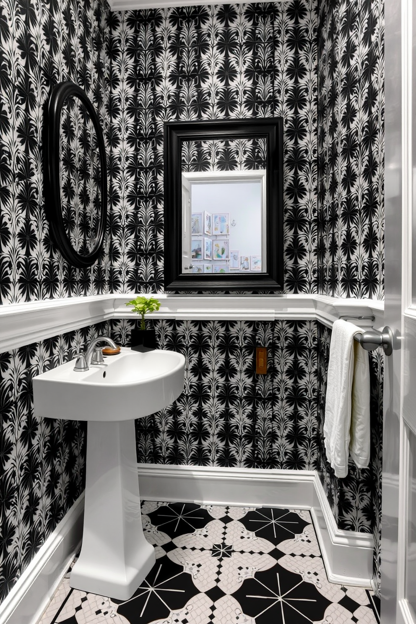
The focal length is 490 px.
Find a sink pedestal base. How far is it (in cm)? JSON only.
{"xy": [112, 515], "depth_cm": 187.7}
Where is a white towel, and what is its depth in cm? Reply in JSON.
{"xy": [346, 401], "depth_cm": 167.5}
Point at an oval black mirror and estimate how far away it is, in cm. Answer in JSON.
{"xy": [75, 175], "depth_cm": 209.0}
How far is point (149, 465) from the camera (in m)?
2.516
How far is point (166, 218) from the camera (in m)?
2.418
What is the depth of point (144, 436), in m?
2.526
